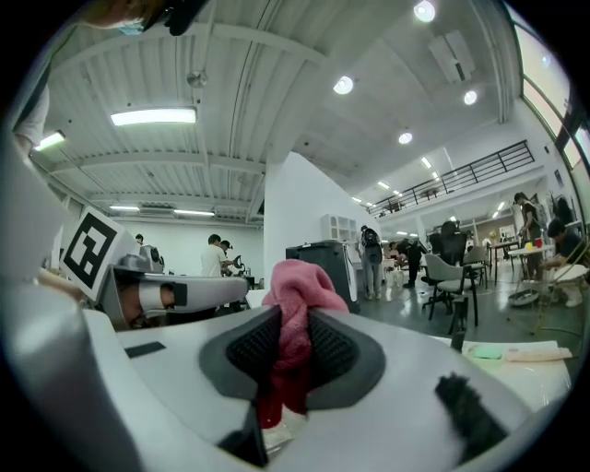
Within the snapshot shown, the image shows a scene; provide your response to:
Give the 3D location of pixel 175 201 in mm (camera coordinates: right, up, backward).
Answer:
(-3200, 962, -2892)

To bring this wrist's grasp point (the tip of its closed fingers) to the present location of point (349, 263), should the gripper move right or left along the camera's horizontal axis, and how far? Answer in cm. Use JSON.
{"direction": "right", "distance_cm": 67.8}

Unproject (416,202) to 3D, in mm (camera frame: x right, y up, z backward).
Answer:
(4963, 1495, -4674)

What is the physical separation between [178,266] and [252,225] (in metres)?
2.85

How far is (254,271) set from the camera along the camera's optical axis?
459.1 cm

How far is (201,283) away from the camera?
0.371 ft

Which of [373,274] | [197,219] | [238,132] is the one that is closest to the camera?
[238,132]

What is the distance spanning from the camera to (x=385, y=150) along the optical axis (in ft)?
16.82

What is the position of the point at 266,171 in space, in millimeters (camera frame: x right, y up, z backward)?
(-477, 1030, -2015)

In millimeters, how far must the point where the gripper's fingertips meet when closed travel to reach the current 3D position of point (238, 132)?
2286

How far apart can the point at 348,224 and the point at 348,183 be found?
5.25 meters

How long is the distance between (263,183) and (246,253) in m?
2.82

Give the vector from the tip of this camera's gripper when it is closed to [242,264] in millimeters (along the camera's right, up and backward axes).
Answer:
(-737, -303, -1695)

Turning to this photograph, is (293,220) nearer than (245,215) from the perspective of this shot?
Yes

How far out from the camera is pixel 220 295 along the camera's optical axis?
0.402ft

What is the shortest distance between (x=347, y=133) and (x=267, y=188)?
200.06 inches

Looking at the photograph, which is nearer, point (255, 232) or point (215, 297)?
point (215, 297)

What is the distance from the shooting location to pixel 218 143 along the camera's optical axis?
1706 millimetres

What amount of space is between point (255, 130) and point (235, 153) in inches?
23.50

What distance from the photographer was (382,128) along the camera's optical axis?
13.598ft

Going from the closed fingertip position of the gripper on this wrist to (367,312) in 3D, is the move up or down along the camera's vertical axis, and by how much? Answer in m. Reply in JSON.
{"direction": "down", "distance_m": 1.019}

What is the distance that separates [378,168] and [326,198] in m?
4.65

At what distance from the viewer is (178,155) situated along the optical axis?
1636 millimetres

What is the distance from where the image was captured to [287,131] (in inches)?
57.63

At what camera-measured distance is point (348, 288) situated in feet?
5.14

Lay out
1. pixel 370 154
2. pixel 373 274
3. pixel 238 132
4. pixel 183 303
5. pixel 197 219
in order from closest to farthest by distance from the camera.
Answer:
pixel 183 303, pixel 238 132, pixel 373 274, pixel 197 219, pixel 370 154

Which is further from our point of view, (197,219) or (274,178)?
(197,219)
